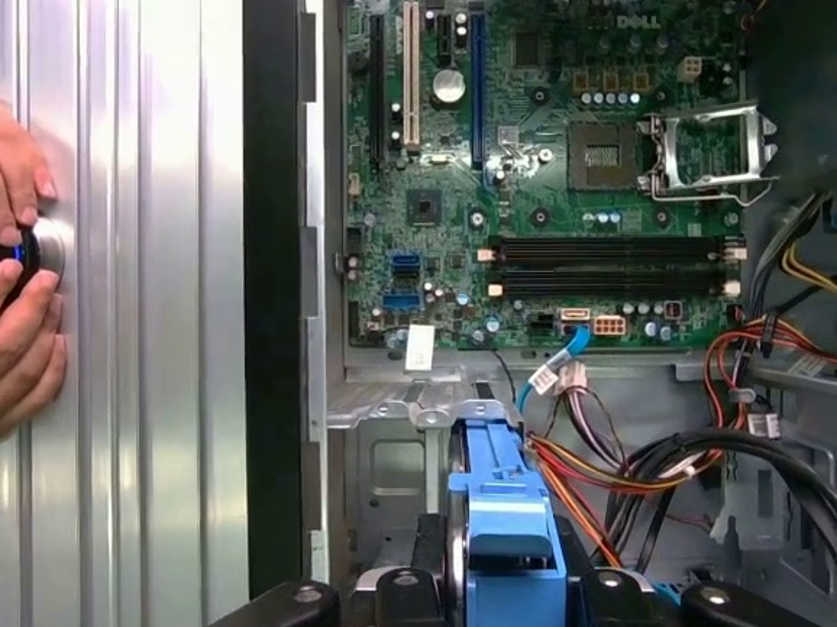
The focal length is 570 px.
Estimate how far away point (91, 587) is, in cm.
37.4
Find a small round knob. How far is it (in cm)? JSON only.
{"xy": [41, 248], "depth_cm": 36.2}
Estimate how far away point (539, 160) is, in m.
0.351
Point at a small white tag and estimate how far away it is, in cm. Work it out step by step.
Pixel: (419, 346)
Edges: (418, 370), (421, 324)
Size in the image = sqrt((421 - 418)**2 + (370 - 324)**2) = 46 px
Real size ~ 2.4 cm
Depth = focal length * real size / size in the image = 570 * 2.4 / 46 = 29.7 cm
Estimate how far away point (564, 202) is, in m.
0.352
